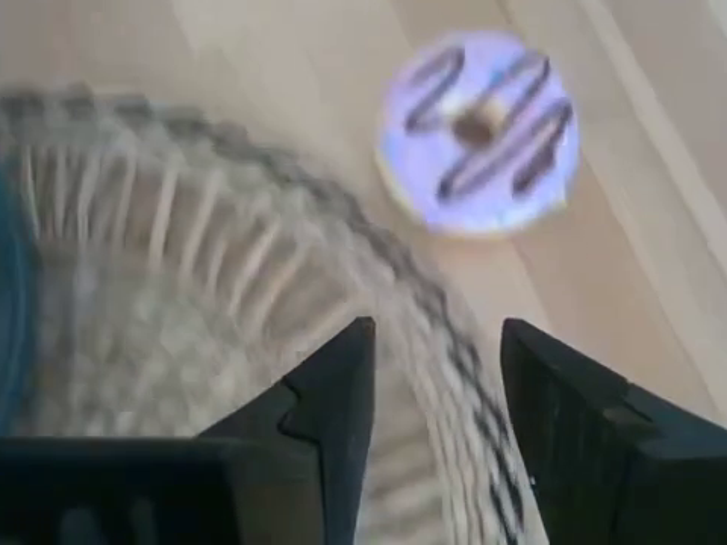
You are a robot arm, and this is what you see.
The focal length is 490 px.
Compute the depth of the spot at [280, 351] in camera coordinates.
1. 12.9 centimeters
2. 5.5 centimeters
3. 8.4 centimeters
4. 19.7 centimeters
4
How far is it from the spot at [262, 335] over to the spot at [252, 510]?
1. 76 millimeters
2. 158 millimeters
2
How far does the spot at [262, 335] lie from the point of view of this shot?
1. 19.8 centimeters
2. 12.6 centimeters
1
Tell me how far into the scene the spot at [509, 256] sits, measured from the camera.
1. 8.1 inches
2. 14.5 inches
1
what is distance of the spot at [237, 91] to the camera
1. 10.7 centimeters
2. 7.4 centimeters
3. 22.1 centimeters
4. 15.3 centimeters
3
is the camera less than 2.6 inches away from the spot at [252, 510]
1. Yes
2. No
1
